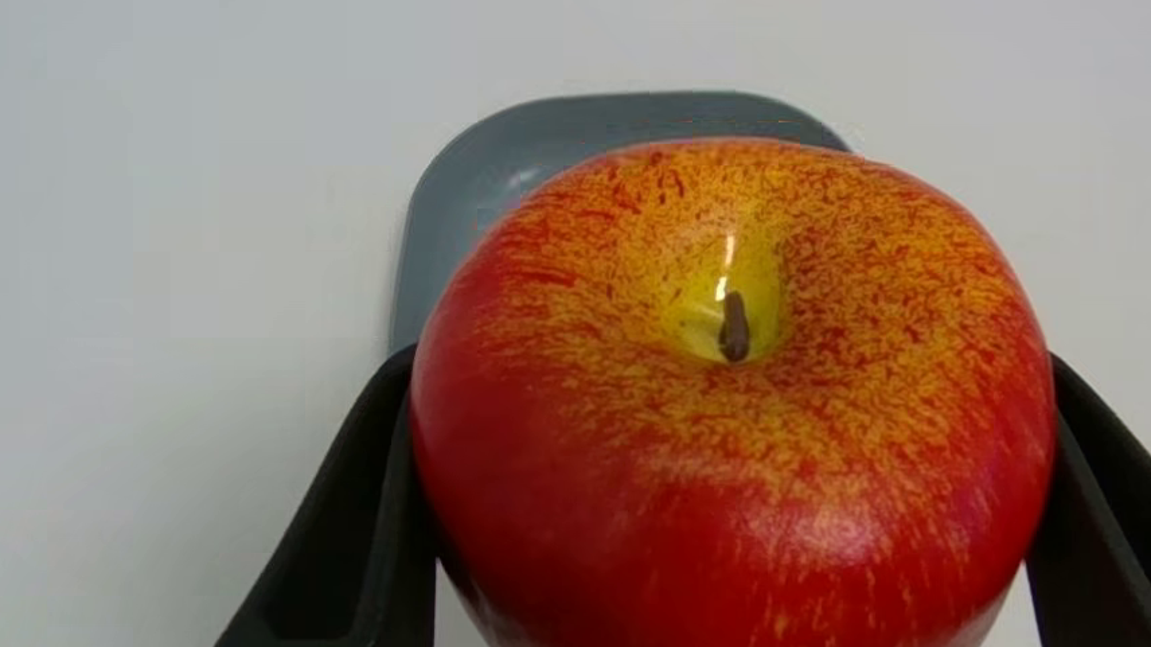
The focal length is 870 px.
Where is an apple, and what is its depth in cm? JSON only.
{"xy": [736, 393], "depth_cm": 8.2}
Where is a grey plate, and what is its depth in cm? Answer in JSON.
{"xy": [533, 140], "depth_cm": 27.8}
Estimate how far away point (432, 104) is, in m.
0.304
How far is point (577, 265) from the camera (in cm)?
9.4
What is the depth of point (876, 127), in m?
0.293
